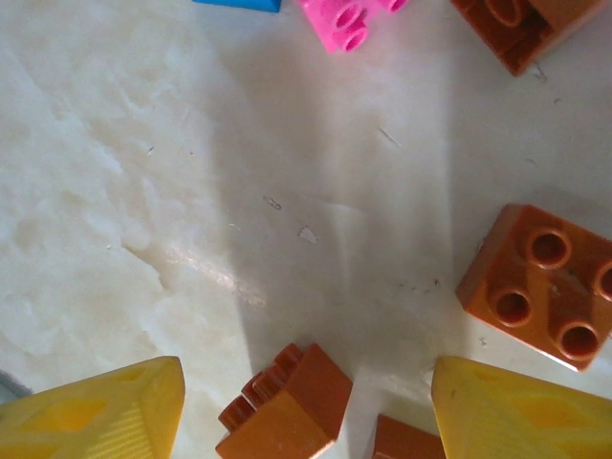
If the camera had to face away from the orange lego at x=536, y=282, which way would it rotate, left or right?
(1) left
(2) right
1
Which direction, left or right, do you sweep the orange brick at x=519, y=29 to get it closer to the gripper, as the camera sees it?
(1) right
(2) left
2
